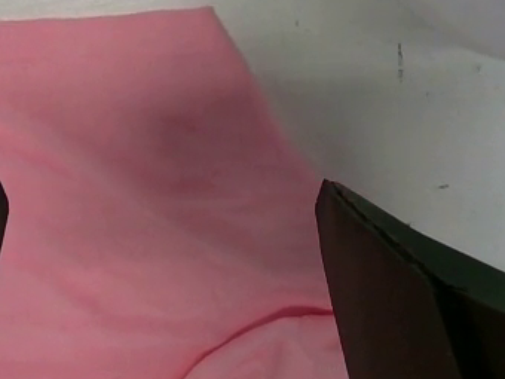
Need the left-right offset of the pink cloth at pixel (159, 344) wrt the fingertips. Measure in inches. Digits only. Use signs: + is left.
+0.2

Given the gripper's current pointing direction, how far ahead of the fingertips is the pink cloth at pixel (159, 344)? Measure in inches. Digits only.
0.5

